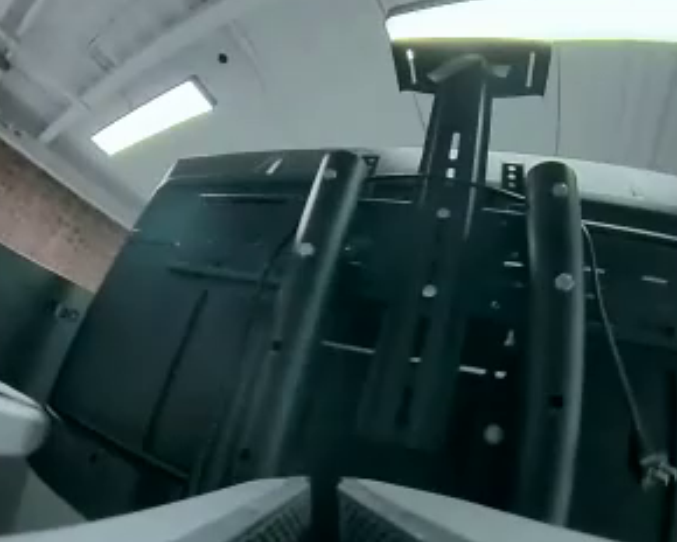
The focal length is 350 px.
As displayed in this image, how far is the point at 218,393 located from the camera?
0.396m

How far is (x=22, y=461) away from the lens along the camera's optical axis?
439mm

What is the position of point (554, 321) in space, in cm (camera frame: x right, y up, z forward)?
(16.0, -3.4, 23.6)

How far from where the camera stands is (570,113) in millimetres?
1485

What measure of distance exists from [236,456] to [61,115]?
323.1cm

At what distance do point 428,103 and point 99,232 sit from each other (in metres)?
3.234

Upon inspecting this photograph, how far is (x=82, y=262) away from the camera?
300.1 centimetres

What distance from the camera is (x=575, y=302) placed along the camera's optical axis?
23.6cm

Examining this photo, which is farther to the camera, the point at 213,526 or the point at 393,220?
the point at 393,220

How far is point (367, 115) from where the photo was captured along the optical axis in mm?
1920

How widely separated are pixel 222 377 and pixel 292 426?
18.3cm

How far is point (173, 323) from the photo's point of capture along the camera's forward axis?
0.475 meters

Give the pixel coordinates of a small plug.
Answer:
(652, 470)

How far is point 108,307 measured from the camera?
542 millimetres

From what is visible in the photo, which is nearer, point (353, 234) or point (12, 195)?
point (353, 234)

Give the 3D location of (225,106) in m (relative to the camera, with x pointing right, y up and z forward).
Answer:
(-0.702, 1.048, 2.088)

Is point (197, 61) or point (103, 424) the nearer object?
point (103, 424)

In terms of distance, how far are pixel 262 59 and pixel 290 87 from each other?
21.5cm
